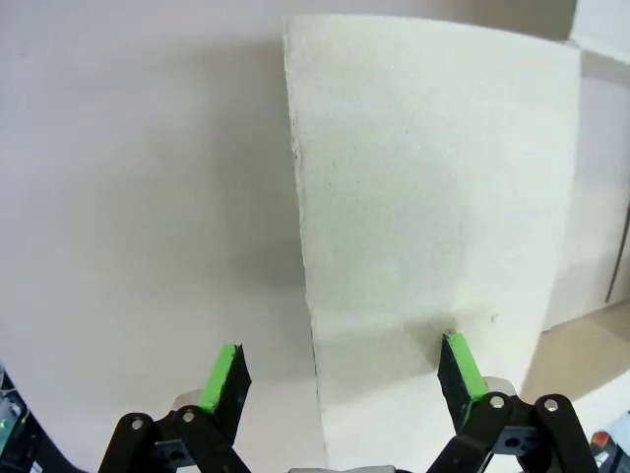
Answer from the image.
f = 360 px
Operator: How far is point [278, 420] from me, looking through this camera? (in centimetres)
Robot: 30.7 cm
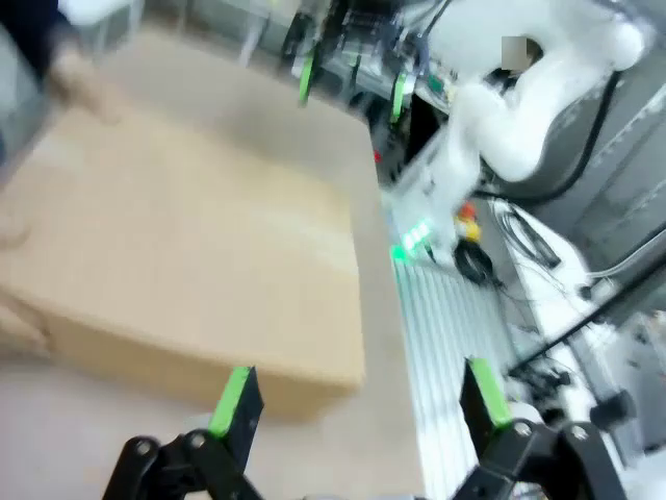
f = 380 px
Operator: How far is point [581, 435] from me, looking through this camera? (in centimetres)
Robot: 7.9 cm
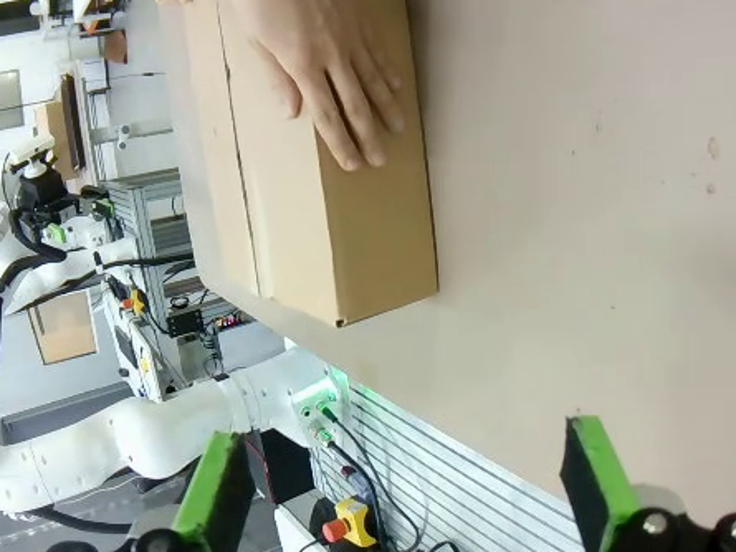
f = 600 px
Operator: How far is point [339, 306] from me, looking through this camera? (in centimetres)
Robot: 45.8 cm
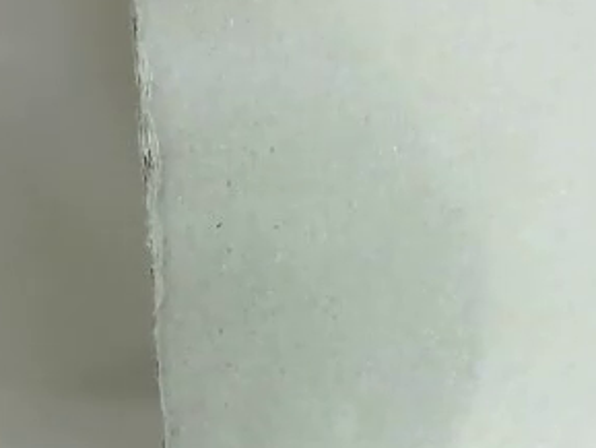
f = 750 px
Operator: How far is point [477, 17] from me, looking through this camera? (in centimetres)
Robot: 12.6 cm
